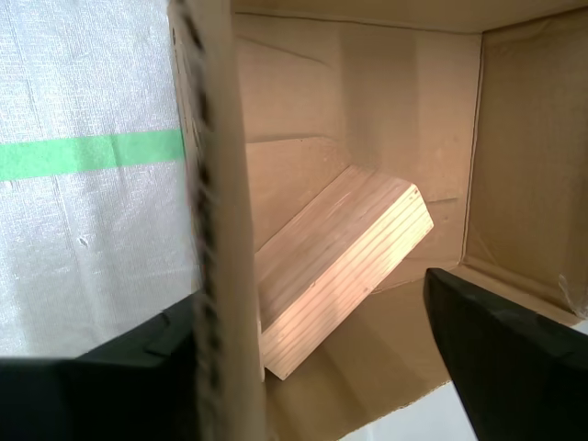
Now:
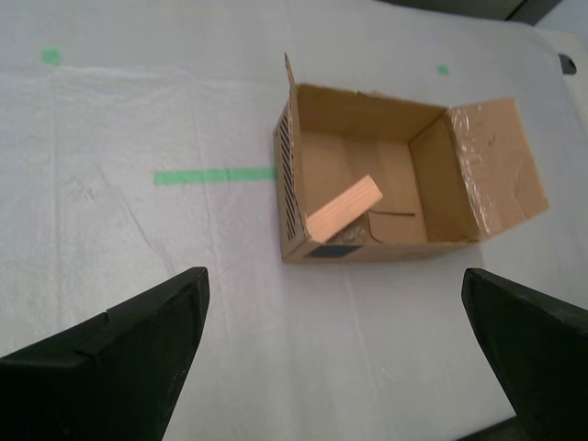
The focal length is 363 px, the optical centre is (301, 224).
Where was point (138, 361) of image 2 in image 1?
on the gripper
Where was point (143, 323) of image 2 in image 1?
on the gripper
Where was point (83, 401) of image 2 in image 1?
on the gripper
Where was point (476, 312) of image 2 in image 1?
on the gripper
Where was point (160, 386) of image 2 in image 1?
on the gripper
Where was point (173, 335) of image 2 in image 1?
on the gripper
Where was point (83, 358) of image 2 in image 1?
on the gripper
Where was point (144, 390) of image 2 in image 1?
on the gripper
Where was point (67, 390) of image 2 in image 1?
on the gripper
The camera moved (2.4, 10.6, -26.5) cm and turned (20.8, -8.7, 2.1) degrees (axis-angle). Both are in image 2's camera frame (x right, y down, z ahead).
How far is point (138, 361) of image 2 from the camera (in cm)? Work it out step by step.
Match in image 1: it moves with the camera, so can't triangulate
Depth by eye: about 6.7 cm
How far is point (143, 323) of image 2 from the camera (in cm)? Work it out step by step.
Match in image 1: it moves with the camera, so can't triangulate
Depth by eye: about 6.9 cm
